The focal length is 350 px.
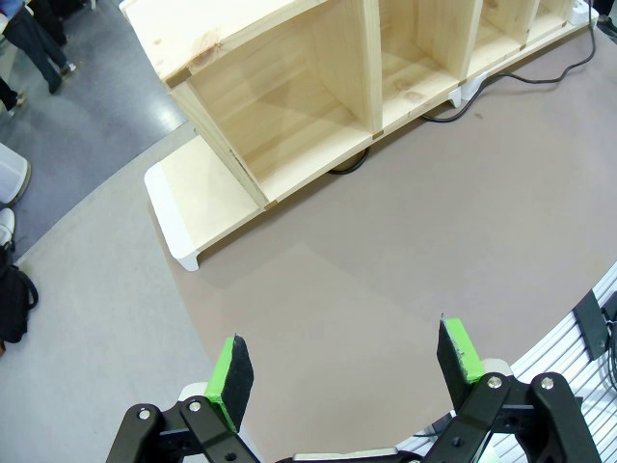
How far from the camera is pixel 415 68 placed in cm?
51.8

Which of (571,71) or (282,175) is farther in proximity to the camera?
(571,71)

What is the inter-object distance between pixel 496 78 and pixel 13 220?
2.523 metres

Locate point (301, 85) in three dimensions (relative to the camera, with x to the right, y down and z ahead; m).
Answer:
(-0.012, -0.253, 0.548)

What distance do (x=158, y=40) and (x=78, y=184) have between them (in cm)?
177.7

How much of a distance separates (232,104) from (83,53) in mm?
2533

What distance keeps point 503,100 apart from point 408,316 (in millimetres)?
438

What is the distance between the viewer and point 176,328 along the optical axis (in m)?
1.208

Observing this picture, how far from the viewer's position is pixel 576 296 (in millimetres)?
428

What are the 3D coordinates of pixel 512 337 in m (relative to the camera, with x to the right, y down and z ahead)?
(0.298, 0.147, 0.436)

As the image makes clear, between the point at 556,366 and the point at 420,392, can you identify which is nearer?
the point at 420,392

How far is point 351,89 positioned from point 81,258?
148.9 centimetres

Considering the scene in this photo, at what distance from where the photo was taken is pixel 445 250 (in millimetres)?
495

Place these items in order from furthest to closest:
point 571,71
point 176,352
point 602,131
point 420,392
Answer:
point 176,352, point 571,71, point 602,131, point 420,392

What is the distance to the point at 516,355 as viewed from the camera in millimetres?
426

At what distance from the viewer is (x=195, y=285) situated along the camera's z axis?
1.807 feet

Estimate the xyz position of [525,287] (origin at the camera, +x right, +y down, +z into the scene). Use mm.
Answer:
(327, 77, 452)

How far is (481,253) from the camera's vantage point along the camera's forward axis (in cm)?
48.2

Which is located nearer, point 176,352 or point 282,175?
point 282,175

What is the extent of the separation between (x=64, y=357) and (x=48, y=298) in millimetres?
314

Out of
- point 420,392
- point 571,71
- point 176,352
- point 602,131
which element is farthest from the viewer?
point 176,352

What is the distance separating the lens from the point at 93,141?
169.2 cm

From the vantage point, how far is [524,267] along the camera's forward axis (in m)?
0.461
